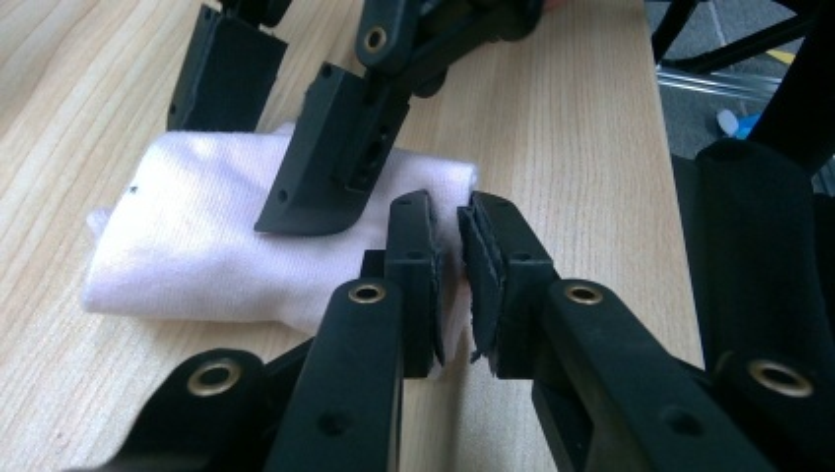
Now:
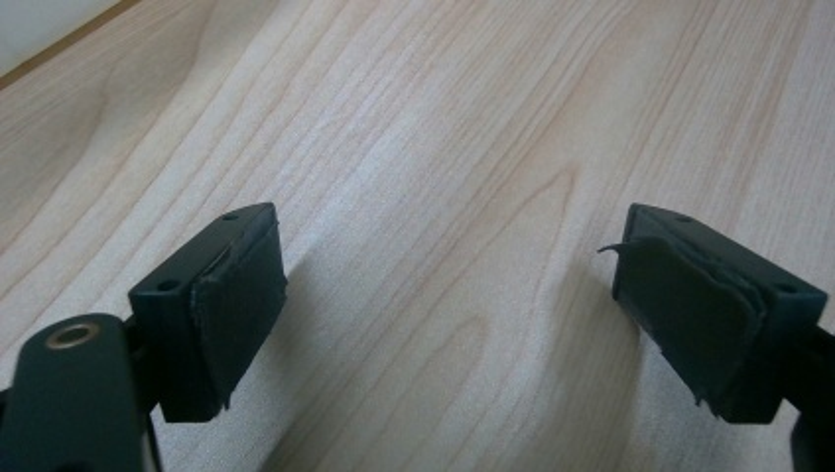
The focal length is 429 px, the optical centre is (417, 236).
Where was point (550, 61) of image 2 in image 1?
out of view
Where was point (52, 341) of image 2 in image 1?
on the gripper
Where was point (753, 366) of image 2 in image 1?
on the gripper
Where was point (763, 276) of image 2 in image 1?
on the gripper
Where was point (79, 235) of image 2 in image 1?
out of view
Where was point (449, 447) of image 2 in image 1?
out of view
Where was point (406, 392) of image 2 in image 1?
out of view
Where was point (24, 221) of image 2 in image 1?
out of view
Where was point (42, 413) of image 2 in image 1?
on the gripper
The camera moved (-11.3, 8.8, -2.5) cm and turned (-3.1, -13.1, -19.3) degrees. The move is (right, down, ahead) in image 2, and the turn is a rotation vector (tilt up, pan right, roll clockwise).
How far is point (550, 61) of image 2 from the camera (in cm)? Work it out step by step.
In image 1: out of view, so can't triangulate
Depth by eye ~ 13.3 cm
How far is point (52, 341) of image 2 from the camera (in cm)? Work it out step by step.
In image 1: it moves with the camera, so can't triangulate
Depth by eye ~ 5.7 cm
